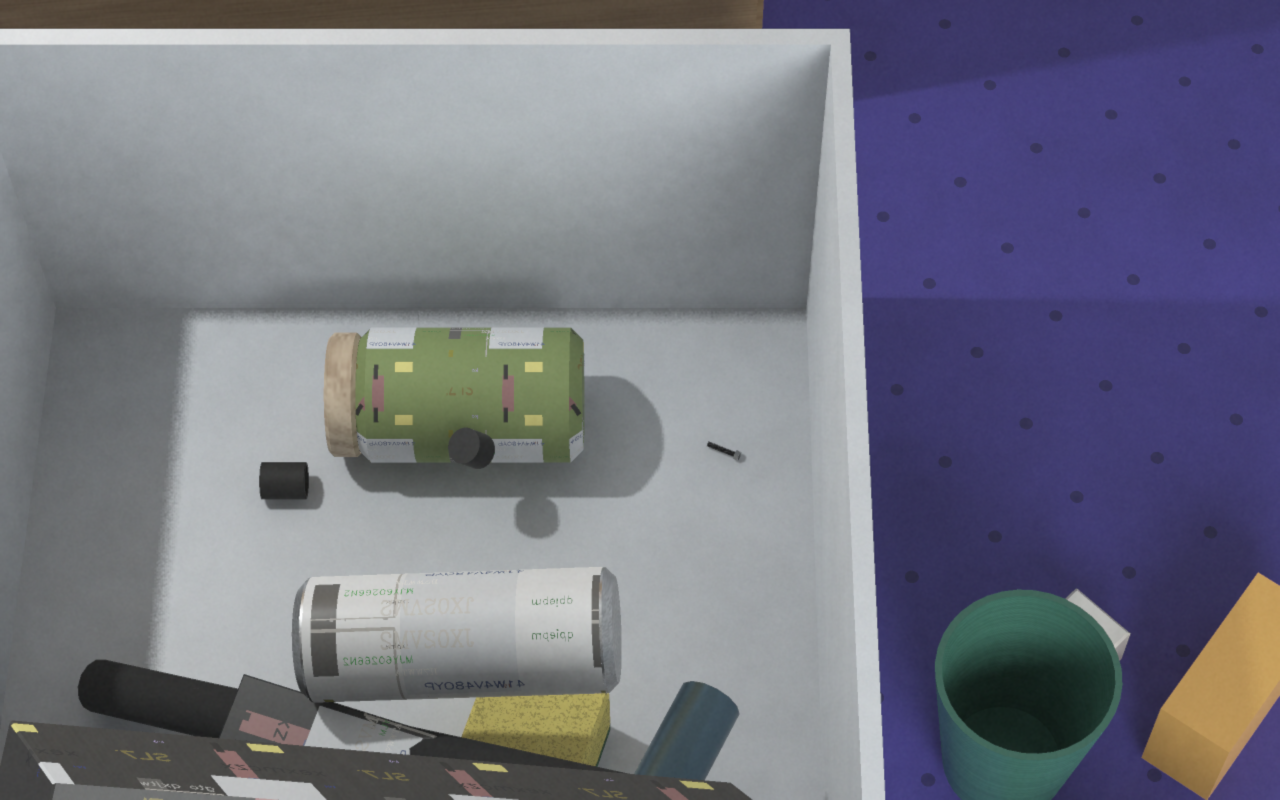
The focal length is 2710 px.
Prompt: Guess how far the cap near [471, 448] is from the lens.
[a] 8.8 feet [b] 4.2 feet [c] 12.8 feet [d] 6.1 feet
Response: b

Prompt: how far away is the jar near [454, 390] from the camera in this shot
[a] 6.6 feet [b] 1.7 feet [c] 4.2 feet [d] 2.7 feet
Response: c

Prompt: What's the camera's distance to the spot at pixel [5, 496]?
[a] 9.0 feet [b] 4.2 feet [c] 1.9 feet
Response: b

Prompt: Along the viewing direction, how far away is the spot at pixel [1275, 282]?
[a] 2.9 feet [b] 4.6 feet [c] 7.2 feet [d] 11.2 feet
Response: b

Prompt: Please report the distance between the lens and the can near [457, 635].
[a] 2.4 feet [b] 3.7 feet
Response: b

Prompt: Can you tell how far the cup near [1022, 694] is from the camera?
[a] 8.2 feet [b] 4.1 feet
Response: b

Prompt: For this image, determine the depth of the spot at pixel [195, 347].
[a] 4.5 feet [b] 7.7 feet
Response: a

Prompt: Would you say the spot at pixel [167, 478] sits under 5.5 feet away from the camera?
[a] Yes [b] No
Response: a

